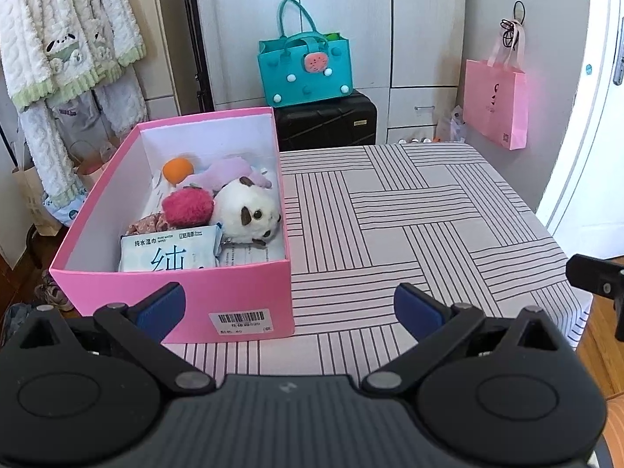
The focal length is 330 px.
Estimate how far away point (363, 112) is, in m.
1.027
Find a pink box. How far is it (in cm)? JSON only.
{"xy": [86, 262], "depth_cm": 27.5}
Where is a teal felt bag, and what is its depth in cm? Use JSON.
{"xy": [305, 67], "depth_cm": 93.5}
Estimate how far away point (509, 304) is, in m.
0.283
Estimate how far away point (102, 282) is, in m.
0.219
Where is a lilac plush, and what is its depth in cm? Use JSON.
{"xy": [229, 169], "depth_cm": 40.9}
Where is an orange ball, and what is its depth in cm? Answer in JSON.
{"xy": [178, 167], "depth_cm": 43.7}
